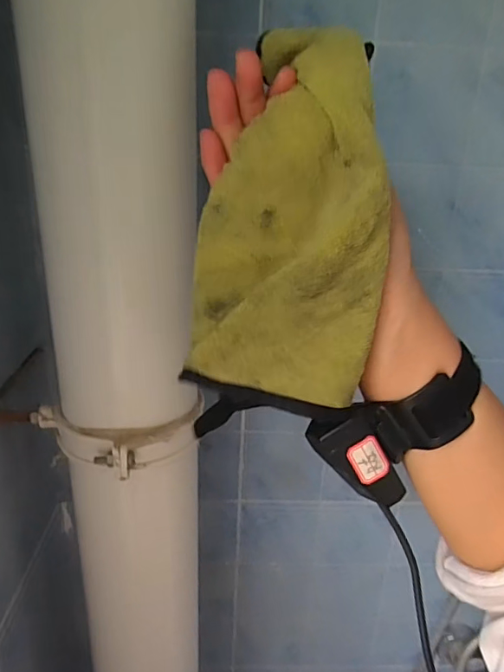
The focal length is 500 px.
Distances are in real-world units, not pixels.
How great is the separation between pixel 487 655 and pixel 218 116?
0.37m

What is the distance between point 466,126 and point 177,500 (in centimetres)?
43.2

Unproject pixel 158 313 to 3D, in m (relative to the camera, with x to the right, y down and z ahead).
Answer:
(-0.067, -0.016, 0.353)

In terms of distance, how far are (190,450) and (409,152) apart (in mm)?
339

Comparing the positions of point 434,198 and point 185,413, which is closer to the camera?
point 185,413

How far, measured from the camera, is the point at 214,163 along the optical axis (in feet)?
0.91

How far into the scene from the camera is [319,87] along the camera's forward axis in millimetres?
241

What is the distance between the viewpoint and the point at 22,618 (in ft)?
1.61

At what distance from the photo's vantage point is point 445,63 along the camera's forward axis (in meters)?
0.44

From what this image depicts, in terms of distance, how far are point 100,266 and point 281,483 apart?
1.257 ft

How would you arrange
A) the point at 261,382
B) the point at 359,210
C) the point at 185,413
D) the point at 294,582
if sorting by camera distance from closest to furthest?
the point at 359,210, the point at 261,382, the point at 185,413, the point at 294,582

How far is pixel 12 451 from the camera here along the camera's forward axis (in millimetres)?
456

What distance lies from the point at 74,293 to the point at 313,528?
1.467 ft

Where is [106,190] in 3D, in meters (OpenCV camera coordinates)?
(-0.091, -0.091, 0.312)

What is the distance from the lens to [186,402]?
0.38 meters

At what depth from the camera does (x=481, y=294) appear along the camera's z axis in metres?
0.53

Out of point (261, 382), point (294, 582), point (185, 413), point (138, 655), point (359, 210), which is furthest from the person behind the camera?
point (294, 582)

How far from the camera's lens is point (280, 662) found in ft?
2.39

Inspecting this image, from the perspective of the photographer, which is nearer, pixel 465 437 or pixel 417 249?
pixel 465 437

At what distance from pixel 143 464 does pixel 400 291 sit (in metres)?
0.23

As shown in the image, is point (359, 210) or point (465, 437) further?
point (465, 437)

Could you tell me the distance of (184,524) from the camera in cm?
46.0

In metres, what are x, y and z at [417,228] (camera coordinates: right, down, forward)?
(0.165, -0.107, 0.494)
